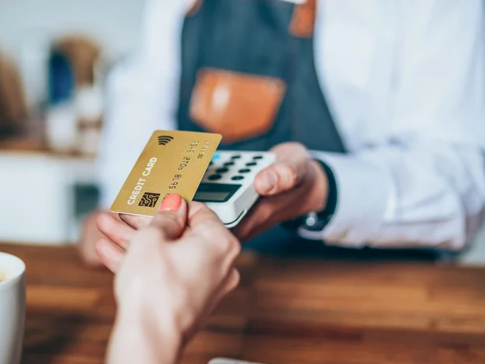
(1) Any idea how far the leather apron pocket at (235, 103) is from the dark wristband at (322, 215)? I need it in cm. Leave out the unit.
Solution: 27.0
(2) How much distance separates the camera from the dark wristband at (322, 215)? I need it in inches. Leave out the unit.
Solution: 36.7
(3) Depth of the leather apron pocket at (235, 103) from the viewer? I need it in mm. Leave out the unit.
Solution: 1151
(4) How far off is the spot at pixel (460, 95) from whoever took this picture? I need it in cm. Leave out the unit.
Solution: 101.3
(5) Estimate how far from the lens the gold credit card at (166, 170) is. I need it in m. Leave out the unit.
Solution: 0.693
